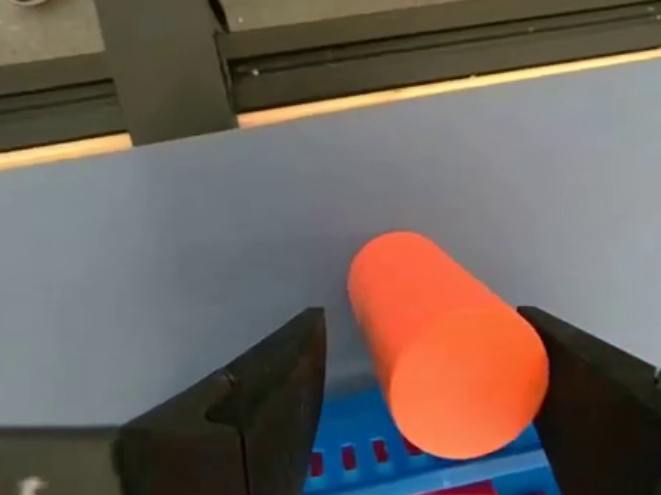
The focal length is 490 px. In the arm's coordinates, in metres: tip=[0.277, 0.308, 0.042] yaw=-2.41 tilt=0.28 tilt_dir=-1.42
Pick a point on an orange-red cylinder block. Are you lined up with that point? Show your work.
Orange-red cylinder block: pixel (445, 338)
Where the gripper would land: (419, 323)
Gap right in the image: about -0.003 m
Gap up in the image: about 0.005 m (measured parallel to the ground, though from here the point appears below the landing spot)
Image right, in the arm's axes = (cos(yaw), sin(yaw)) = (cos(-2.41), sin(-2.41)) = (-0.744, -0.668)
Image up, in the arm's axes = (-sin(yaw), cos(yaw)) = (0.668, -0.744)
Move = gap right * image right + gap up * image up = -0.003 * (-0.744, -0.668) + 0.005 * (0.668, -0.744) = (0.006, -0.002) m
Target = tip + move = (0.277, 0.308) + (0.006, -0.002) = (0.283, 0.306) m
Length of the move = sqrt(0.006^2 + (-0.002)^2) = 0.006 m
Lined up (within 0.02 m)? 0.006 < 0.02, so yes
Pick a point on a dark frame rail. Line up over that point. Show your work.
Dark frame rail: pixel (492, 34)
Where the gripper would land: (419, 323)
Gap right in the image: about 0.028 m
Gap up in the image: about 0.072 m
Image right, in the arm's axes = (cos(yaw), sin(yaw)) = (cos(-2.41), sin(-2.41)) = (-0.744, -0.668)
Image up, in the arm's axes = (-sin(yaw), cos(yaw)) = (0.668, -0.744)
Move = gap right * image right + gap up * image up = 0.028 * (-0.744, -0.668) + 0.072 * (0.668, -0.744) = (0.027, -0.072) m
Target = tip + move = (0.277, 0.308) + (0.027, -0.072) = (0.304, 0.236) m
Length of the move = sqrt(0.027^2 + (-0.072)^2) = 0.077 m
Already lined up (within 0.02 m)? 0.077 >= 0.02, so no
